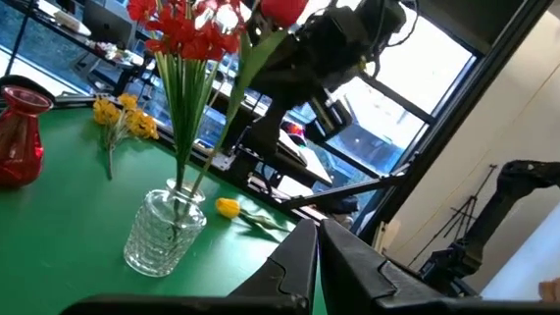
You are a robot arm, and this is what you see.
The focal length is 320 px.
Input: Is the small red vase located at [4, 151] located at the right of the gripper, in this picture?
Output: No.
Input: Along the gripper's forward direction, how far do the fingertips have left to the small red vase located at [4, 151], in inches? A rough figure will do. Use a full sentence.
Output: Along the tool axis, the small red vase located at [4, 151] sits beyond the tool tip by 9 in.
